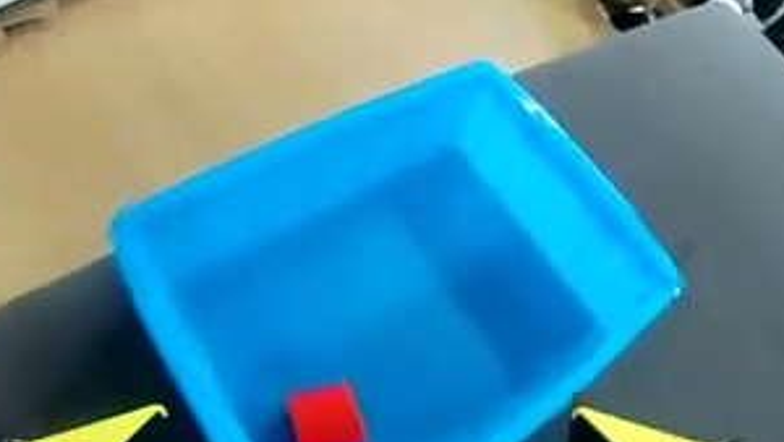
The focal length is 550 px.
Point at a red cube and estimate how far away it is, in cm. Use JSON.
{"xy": [327, 425], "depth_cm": 22.5}
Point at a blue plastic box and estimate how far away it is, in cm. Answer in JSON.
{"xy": [427, 249], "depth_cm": 31.3}
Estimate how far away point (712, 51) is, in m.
0.491
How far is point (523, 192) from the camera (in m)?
0.320
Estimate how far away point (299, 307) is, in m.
0.283
